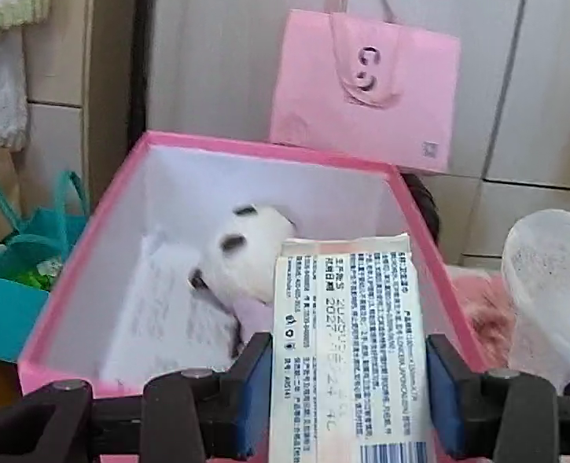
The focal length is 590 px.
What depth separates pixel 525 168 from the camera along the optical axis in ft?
3.938

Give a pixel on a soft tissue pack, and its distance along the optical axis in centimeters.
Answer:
(348, 370), 13.7 centimeters

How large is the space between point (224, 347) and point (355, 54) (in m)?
0.721

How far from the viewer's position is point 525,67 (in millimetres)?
1093

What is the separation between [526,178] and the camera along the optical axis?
3.975 ft

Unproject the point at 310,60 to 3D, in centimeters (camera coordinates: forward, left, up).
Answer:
(99.2, -4.1, 29.7)

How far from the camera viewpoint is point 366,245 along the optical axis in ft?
0.523

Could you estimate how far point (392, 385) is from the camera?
0.434ft

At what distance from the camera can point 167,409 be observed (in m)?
0.097

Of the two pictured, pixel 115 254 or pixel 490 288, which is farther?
pixel 490 288

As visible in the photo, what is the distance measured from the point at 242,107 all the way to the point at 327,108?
0.204 metres

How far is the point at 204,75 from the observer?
1.091 metres

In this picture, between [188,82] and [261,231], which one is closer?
[261,231]

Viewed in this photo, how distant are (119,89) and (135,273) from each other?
38.61 inches

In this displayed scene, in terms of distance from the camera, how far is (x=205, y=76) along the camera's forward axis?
1.093 meters

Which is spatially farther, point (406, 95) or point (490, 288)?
point (406, 95)

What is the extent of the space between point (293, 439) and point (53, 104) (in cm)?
125.4

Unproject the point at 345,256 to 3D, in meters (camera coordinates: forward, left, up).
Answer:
(0.158, -0.016, -0.007)
